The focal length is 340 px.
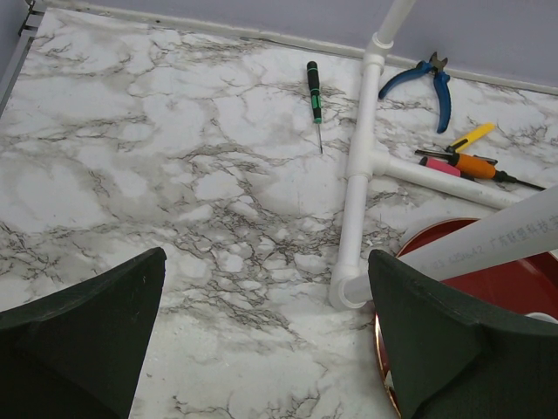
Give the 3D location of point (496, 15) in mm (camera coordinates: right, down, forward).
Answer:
(318, -294, 501)

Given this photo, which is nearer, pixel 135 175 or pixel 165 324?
pixel 165 324

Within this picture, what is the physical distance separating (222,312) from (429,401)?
1.001ft

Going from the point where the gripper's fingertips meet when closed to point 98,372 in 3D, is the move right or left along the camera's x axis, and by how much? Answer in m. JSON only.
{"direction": "left", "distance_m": 0.045}

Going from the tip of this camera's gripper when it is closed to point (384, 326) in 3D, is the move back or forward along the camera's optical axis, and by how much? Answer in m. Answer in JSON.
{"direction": "back", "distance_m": 0.021}

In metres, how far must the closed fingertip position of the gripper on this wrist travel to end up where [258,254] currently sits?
0.255

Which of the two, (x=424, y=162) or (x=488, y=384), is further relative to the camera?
(x=424, y=162)

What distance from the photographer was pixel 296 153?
46.2 centimetres

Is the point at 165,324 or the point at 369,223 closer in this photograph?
the point at 165,324

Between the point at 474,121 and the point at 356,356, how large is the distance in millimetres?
414

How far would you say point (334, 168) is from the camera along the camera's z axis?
46.3cm

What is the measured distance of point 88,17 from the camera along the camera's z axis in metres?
0.485

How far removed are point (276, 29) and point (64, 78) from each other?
0.314m

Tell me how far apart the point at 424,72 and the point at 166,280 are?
1.616 feet

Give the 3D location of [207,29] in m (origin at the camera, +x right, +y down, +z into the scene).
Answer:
(-0.114, -0.281, 0.518)

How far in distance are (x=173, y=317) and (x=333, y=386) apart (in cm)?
18.6

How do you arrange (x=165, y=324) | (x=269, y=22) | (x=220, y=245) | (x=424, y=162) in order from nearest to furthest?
(x=165, y=324)
(x=220, y=245)
(x=424, y=162)
(x=269, y=22)

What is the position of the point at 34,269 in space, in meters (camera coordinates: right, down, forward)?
(-0.258, 0.058, 0.353)

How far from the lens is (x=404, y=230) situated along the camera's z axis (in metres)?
0.447

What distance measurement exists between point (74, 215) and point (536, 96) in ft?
2.431

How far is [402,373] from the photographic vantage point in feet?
0.356

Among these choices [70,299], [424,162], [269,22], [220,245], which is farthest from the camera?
[269,22]

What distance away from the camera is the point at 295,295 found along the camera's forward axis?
1.283 ft

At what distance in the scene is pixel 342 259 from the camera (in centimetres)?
39.0

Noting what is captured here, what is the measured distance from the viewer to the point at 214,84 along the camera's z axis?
0.480m

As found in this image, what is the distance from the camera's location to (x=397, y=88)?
1.769 ft

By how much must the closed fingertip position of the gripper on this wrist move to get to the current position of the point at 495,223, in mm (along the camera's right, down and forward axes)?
(111, -14, 16)
